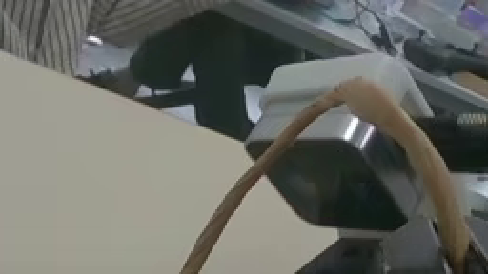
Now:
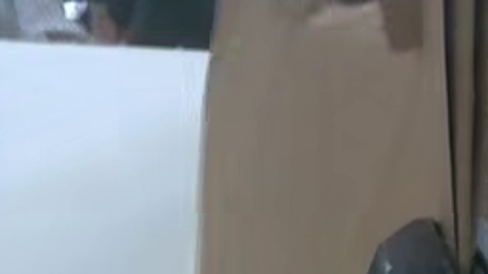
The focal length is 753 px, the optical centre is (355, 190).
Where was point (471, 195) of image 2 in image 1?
moved
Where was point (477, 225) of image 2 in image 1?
on the gripper
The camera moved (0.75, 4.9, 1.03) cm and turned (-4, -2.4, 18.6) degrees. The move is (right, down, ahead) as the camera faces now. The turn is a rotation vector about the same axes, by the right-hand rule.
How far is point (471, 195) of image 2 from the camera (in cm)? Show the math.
In image 1: it moved, so can't triangulate
Depth by eye ≈ 8.0 cm
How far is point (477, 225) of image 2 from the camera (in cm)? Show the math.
In image 1: it moves with the camera, so can't triangulate
Depth by eye ≈ 8.0 cm
